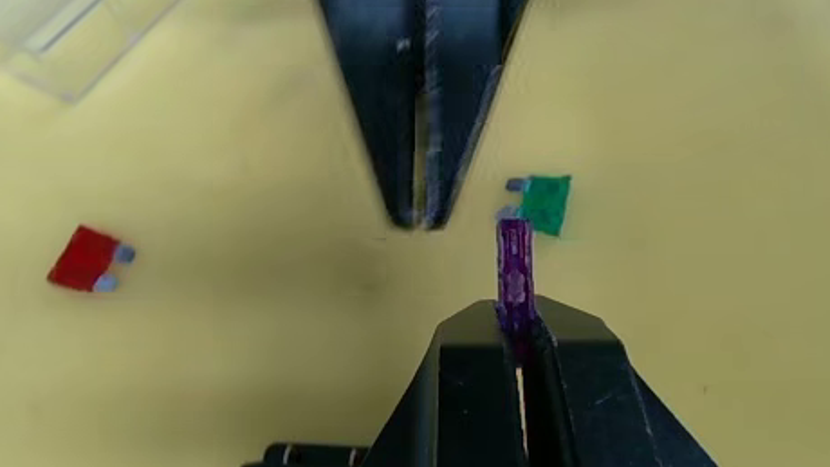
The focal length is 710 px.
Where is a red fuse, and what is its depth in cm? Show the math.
Position in the image: (92, 258)
Opposite edges: (65, 248), (118, 280)
Size in the image = √((118 - 65)² + (280 - 248)²) = 62 px
Physical size ≈ 1.9 cm
Distance = focal length · physical size / size in the image = 710 · 1.9 / 62 = 21.8 cm
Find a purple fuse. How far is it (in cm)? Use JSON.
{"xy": [515, 269], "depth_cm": 8.6}
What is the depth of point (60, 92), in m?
0.242
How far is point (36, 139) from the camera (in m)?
0.233
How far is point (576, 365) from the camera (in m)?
0.073
